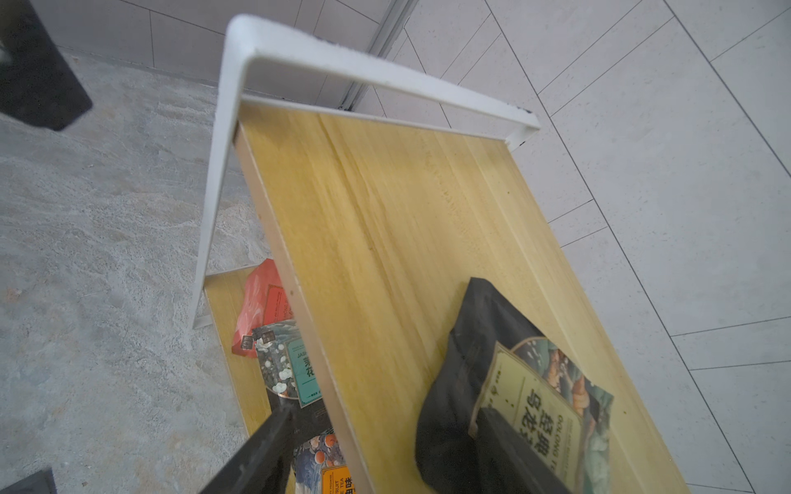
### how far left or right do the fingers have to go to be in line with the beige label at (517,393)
48mm to the right

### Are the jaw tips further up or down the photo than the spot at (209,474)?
up

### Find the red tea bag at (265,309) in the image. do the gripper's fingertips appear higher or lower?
lower

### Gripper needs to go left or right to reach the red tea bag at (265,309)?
left

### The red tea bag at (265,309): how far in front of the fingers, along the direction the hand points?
131mm

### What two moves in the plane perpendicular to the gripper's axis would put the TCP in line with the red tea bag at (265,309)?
102mm to the left, 52mm down

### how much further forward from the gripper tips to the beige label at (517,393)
8mm

